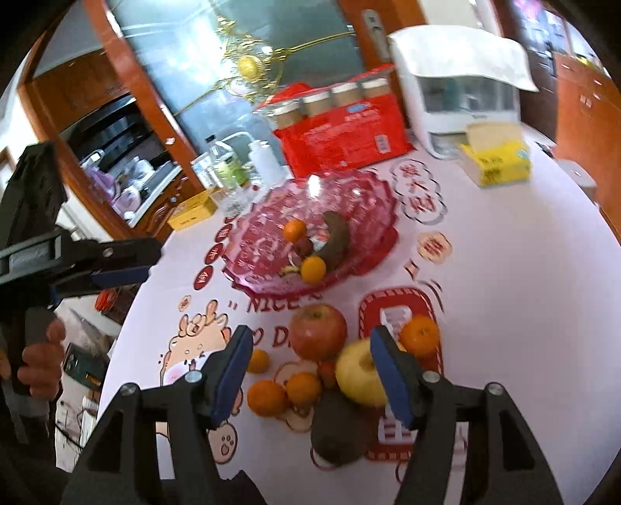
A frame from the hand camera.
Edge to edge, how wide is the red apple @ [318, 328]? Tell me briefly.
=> Looks like 6.3 cm.
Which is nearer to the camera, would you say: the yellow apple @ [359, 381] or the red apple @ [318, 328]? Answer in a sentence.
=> That's the yellow apple.
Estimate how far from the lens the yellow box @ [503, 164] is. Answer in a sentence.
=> I'd estimate 28.7 cm.
